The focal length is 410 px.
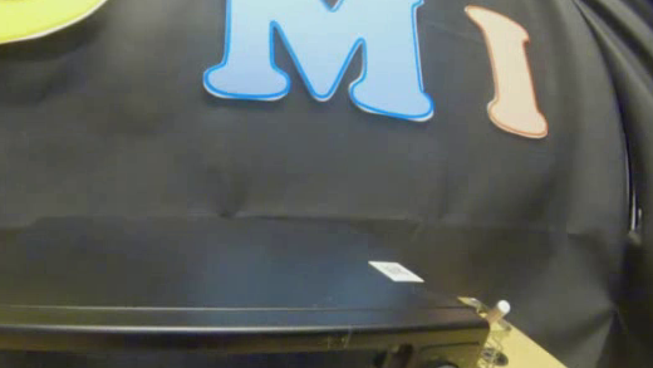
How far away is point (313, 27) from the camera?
56.2 cm

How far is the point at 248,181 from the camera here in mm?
535

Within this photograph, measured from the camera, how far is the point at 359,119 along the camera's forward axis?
1.936ft

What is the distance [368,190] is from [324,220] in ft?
0.28

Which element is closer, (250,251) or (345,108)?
(250,251)

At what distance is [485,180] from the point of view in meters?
0.70

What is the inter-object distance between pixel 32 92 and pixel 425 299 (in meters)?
0.50

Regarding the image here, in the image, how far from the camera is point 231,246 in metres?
0.31

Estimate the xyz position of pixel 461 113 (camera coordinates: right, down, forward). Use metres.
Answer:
(0.242, -0.148, 0.670)

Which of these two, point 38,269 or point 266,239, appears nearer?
point 38,269

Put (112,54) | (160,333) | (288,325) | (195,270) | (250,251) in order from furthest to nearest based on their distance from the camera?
1. (112,54)
2. (250,251)
3. (195,270)
4. (288,325)
5. (160,333)

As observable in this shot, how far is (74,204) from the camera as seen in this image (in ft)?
1.45

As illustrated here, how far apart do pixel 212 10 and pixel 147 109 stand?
0.19m

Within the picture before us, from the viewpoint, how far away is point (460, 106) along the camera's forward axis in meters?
0.67

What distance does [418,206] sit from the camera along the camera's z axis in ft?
2.11

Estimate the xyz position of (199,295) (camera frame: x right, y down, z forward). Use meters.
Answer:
(-0.070, 0.070, 0.206)

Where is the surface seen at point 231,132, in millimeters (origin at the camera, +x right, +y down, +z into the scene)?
(-119, -79, 521)

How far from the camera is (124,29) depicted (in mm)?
452

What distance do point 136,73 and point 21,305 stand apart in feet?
1.30

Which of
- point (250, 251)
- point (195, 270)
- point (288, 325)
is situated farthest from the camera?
point (250, 251)

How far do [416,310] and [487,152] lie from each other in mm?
550

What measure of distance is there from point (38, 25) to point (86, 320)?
0.47m

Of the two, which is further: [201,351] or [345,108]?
[345,108]
